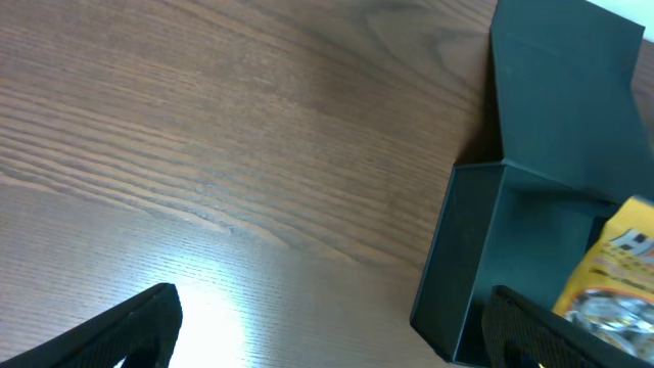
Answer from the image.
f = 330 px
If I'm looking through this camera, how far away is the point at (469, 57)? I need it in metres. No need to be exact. It's 0.37 metres away.
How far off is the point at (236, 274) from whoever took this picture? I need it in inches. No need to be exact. Its depth is about 13 inches.
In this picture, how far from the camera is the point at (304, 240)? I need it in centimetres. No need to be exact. Maybe 34 centimetres.
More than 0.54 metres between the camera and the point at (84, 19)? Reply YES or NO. NO.
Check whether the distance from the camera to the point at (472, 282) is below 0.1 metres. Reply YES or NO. NO.
